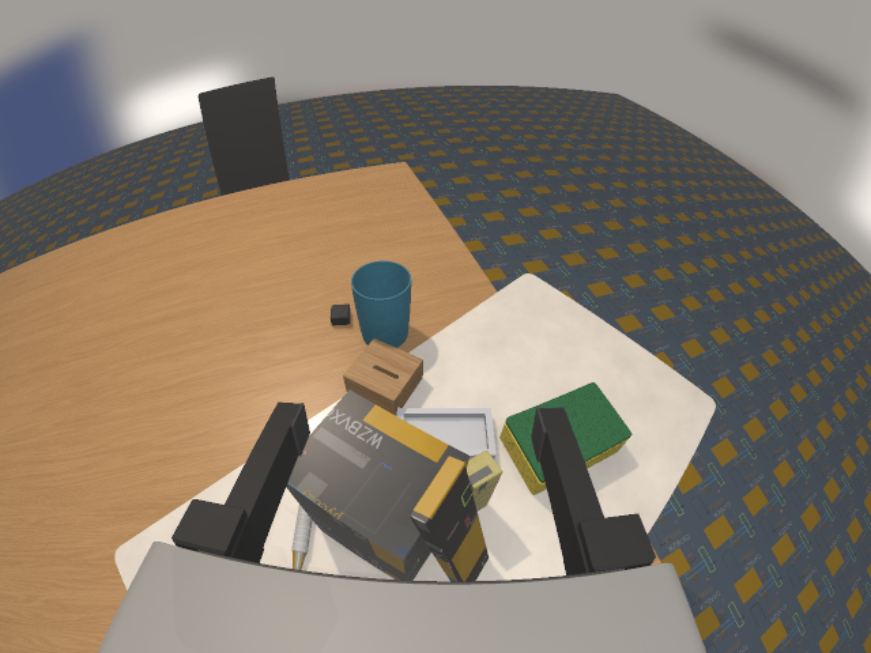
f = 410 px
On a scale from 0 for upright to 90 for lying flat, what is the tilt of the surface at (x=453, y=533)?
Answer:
roughly 15 deg
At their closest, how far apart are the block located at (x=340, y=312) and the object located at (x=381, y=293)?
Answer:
roughly 0.7 in
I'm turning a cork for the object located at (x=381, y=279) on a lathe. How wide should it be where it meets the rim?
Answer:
roughly 2.5 in
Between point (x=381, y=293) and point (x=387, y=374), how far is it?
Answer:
roughly 4.5 in
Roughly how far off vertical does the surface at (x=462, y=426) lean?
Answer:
roughly 90 deg
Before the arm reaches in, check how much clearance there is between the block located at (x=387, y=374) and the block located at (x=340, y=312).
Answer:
roughly 2.5 in
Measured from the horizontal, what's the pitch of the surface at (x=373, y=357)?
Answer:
roughly 0 deg
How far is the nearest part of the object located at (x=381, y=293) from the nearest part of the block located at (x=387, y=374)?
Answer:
roughly 0.4 in
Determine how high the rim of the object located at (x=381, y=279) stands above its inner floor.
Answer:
roughly 3.3 in
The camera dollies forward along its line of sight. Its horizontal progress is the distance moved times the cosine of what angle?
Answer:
roughly 47 deg
